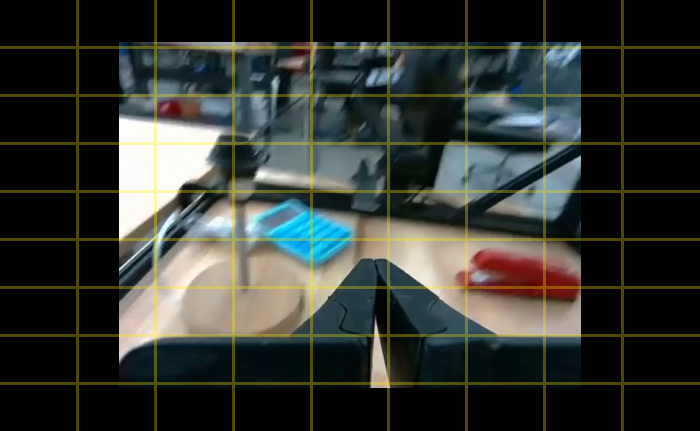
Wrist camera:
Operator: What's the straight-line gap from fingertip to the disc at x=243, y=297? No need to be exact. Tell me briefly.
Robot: Measured from the fingertips, the disc at x=243, y=297 is 0.31 meters away.
